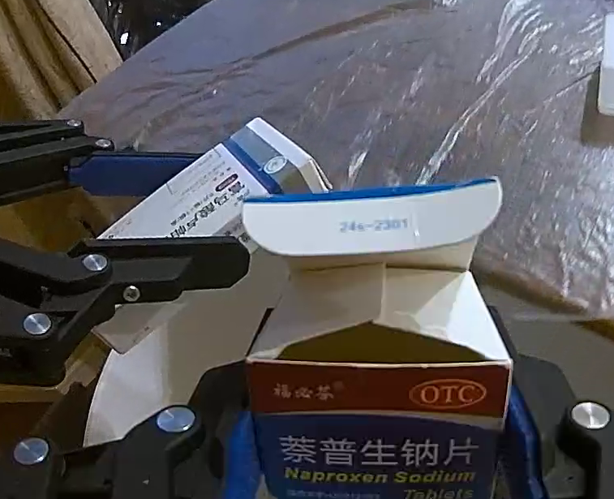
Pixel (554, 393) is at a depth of 8 cm.
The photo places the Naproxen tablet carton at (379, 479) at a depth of 9 cm.
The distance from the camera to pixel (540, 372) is 9 cm.
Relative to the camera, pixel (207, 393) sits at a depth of 9 cm.
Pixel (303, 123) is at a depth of 24 cm.
